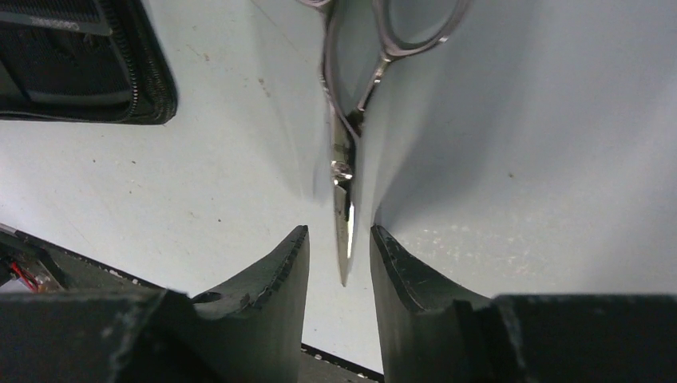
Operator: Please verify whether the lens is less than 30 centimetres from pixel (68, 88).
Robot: Yes.
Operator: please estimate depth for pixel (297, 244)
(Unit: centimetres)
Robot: 11.6 centimetres.
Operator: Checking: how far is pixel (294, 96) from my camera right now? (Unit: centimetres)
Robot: 12.7 centimetres.
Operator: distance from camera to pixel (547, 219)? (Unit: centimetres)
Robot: 11.5 centimetres.
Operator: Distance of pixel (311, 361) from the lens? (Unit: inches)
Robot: 9.8 inches.
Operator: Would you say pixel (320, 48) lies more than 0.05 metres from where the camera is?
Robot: Yes.
